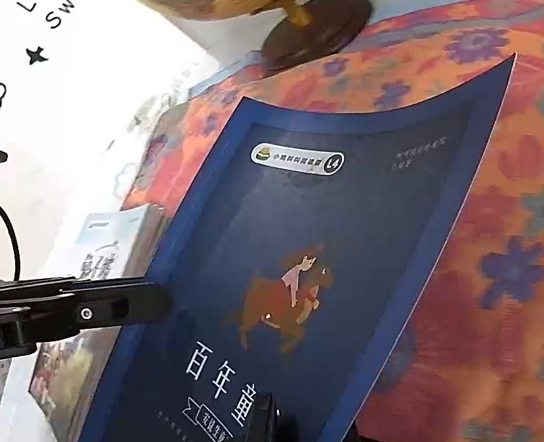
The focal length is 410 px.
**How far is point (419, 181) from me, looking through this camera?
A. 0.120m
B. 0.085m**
A

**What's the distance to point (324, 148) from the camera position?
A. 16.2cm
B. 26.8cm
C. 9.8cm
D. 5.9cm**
A

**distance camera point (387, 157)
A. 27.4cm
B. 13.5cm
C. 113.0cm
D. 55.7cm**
B

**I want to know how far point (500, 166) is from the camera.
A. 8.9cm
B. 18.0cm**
B

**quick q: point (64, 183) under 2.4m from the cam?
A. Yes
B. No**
A

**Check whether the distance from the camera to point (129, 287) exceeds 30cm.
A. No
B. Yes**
A

